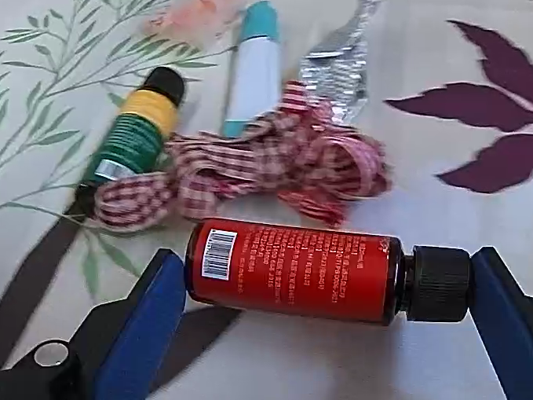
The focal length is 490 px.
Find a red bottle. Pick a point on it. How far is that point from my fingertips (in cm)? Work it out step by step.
Where the fingertips would meet: pixel (331, 267), depth ~ 12.9 cm
Red bottle: pixel (257, 266), depth ~ 11.2 cm
Ahead = object depth - fingertip depth = 11.2 - 12.9 = -1.7 cm
Right of the fingertips ~ -1.8 cm
Down from the fingertips ~ -0.5 cm
Straight-line distance = sqrt(ahead**2 + right**2 + down**2) = sqrt((-1.7)**2 + (-1.8)**2 + (-0.5)**2) = 2.5 cm
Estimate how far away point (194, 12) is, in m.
0.232
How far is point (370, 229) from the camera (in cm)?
16.0
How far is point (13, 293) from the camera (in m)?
0.137
